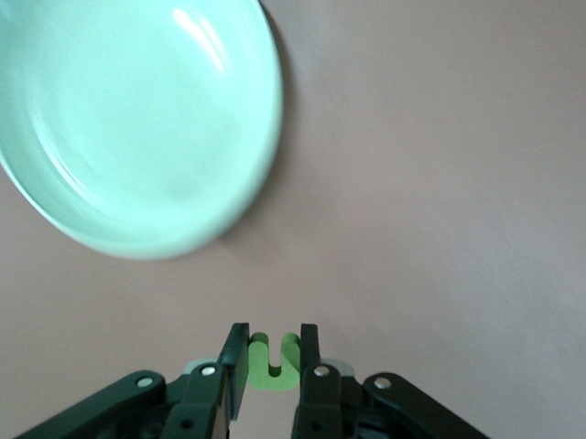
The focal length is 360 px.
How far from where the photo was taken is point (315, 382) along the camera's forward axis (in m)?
0.112

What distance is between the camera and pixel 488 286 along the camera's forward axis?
0.730 feet

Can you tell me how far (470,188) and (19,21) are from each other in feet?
0.976

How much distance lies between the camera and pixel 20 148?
0.239 metres

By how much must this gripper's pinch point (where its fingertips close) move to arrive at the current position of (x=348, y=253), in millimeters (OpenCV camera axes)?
(45, -42, 69)

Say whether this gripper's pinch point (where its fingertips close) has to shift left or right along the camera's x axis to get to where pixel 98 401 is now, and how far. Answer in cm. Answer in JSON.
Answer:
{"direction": "left", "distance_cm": 4.6}

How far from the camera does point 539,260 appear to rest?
0.214 metres

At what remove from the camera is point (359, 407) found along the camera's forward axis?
107mm

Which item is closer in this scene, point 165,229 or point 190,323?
point 165,229

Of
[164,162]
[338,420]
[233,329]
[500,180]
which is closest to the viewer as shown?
[338,420]

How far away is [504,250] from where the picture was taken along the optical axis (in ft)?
0.709

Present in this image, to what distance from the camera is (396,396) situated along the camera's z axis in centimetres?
10.3

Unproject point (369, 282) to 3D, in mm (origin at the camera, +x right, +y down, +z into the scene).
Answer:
(49, 39, 235)

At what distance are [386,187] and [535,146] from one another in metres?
0.085

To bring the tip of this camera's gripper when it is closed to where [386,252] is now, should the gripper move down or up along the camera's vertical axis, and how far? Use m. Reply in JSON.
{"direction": "up", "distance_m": 0.043}

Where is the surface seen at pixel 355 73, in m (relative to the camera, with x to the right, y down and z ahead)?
(0.035, -0.088, 0.209)

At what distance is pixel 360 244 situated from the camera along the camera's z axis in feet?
0.756

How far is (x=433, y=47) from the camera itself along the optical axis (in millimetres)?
199

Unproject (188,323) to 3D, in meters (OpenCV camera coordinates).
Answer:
(-0.081, 0.075, 0.266)

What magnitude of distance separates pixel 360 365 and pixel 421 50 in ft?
0.676

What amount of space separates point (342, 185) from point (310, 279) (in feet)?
0.221

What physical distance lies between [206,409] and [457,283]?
18.5cm

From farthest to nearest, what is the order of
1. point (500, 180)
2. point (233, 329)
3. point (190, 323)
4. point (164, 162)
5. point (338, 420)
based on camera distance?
point (190, 323) → point (164, 162) → point (500, 180) → point (233, 329) → point (338, 420)

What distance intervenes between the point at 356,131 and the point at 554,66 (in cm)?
11.0

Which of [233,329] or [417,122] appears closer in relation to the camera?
[233,329]

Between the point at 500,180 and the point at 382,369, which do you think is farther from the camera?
the point at 382,369

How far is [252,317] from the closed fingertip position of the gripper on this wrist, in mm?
94
